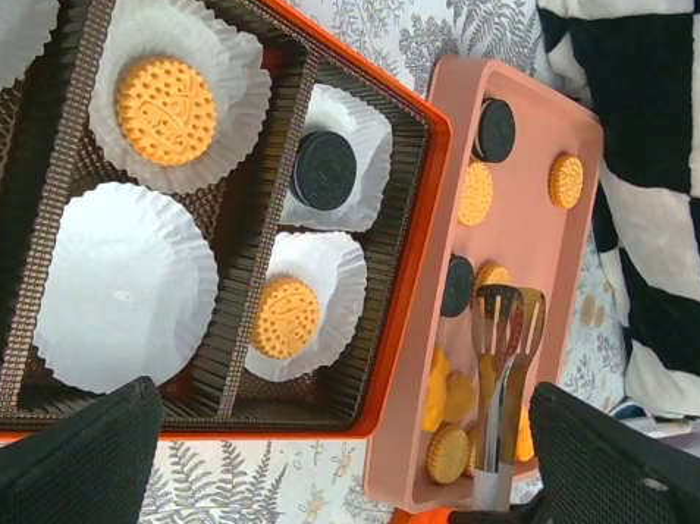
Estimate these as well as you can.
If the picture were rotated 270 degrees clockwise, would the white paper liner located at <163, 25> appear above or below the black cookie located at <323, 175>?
Below
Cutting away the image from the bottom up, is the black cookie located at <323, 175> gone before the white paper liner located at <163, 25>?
Yes
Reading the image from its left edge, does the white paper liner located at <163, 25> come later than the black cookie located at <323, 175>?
No
